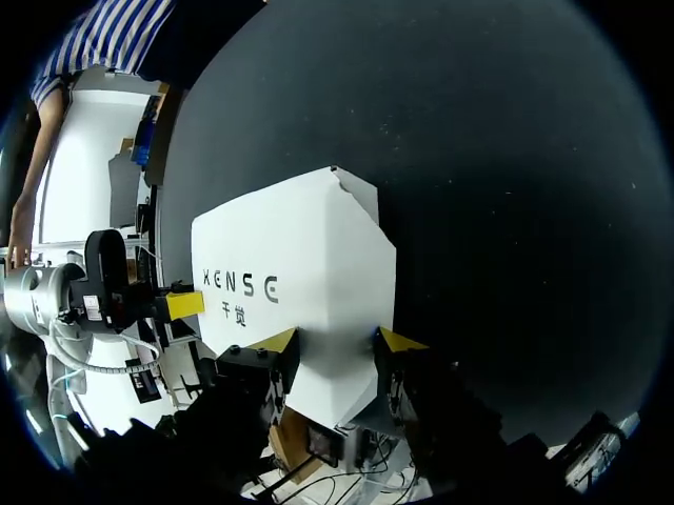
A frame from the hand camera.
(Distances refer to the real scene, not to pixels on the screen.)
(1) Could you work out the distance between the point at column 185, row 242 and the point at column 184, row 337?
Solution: 1.10 metres
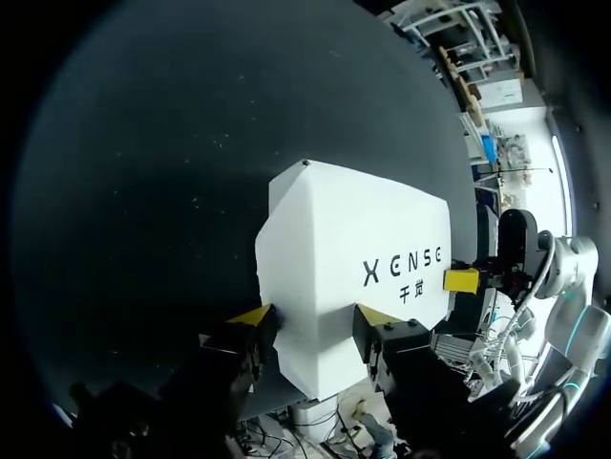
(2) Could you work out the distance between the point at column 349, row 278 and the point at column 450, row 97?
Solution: 0.82 metres
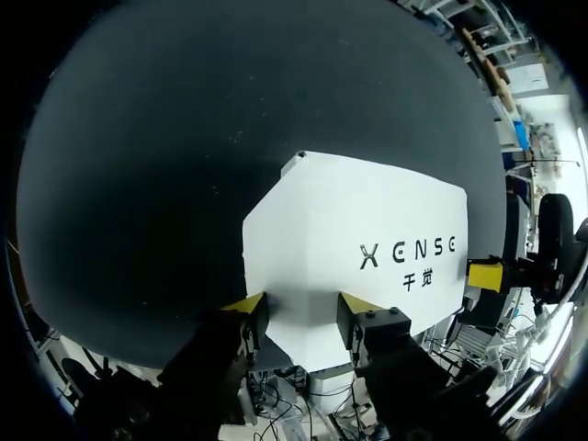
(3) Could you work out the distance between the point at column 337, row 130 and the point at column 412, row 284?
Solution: 0.15 metres
